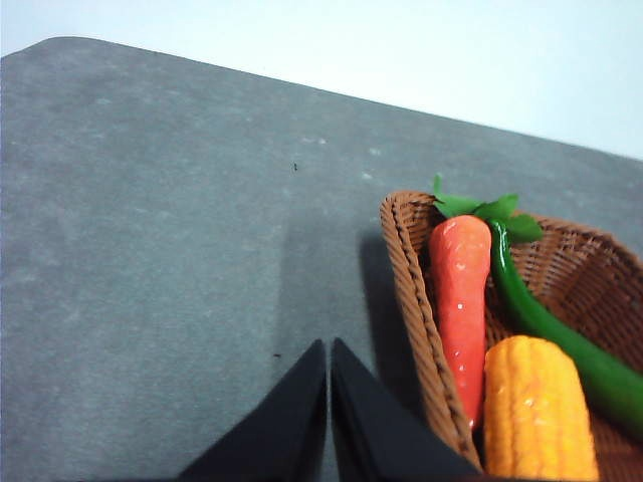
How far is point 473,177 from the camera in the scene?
0.570 meters

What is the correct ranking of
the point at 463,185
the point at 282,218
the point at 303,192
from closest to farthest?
the point at 282,218 < the point at 303,192 < the point at 463,185

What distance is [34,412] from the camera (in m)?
0.209

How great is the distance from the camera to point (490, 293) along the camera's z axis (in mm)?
331

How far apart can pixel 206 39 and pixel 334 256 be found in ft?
1.552

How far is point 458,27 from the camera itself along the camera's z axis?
676 mm

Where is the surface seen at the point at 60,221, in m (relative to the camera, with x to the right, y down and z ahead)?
(-0.190, -0.013, 0.319)

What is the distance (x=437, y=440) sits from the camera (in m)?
0.077

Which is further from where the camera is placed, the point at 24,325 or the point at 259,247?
the point at 259,247

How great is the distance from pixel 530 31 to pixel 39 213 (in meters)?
0.683

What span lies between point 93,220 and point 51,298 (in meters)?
0.081

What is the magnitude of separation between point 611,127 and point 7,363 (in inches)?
34.73

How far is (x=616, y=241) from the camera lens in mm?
350

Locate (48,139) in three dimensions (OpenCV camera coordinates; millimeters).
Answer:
(-251, -89, 403)

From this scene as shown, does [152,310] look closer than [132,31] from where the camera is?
Yes

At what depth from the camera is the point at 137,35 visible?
2.177ft

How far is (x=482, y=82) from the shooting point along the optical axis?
2.385 feet

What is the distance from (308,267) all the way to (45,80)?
1.272 feet

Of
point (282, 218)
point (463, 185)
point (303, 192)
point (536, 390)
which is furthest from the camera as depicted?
point (463, 185)

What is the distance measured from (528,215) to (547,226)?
0.081ft

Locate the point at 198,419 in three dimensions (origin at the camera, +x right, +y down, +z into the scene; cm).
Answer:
(-6.7, 8.8, 22.6)

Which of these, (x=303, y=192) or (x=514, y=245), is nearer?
(x=514, y=245)

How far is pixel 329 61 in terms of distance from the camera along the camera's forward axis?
69.8 cm
